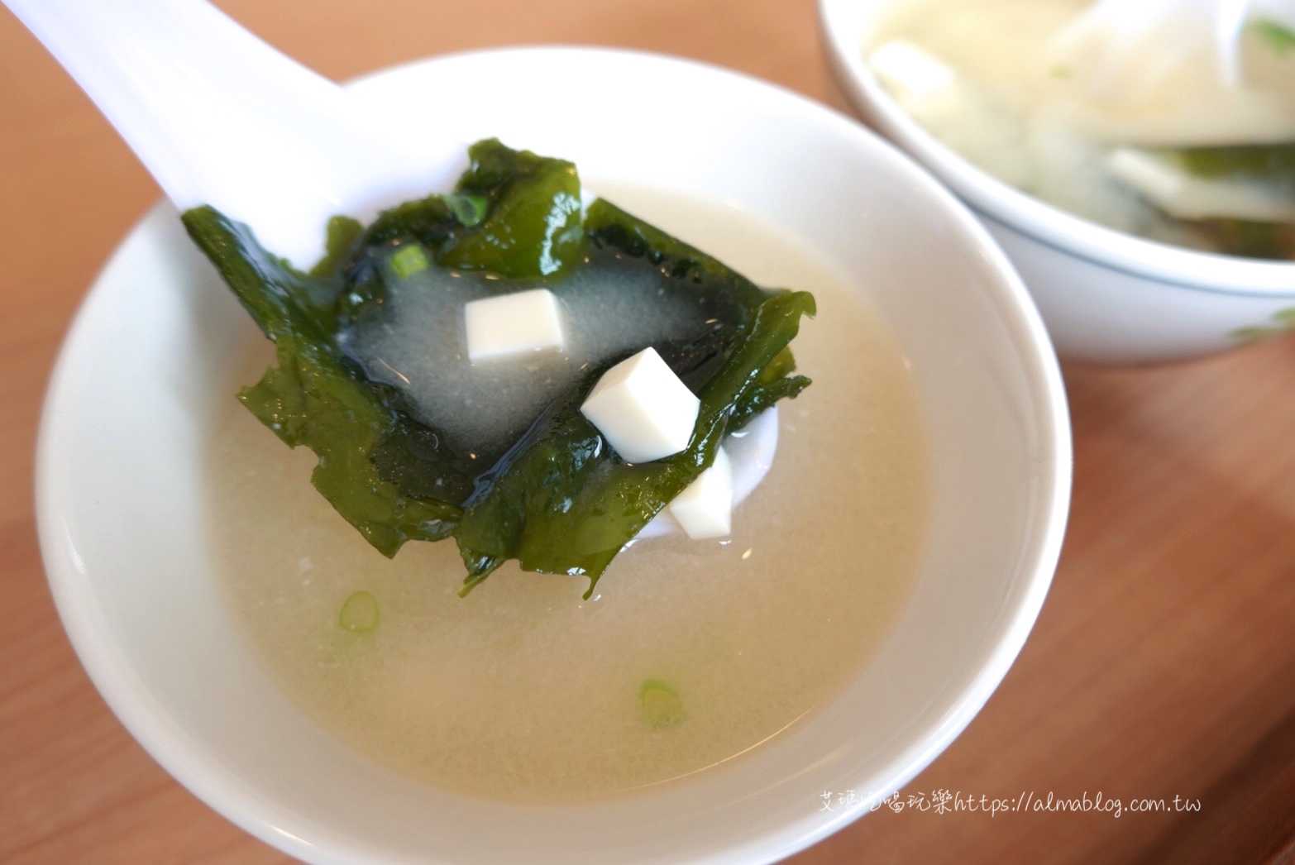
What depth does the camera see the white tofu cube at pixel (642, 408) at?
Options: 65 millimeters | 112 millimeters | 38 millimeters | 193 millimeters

112 millimeters

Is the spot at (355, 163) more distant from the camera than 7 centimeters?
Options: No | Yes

Yes

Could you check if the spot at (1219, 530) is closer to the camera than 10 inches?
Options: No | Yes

Yes

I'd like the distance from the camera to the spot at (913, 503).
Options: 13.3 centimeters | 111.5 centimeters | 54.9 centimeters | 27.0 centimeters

13.3 centimeters

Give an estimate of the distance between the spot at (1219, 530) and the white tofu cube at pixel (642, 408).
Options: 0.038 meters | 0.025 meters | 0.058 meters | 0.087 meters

0.087 meters

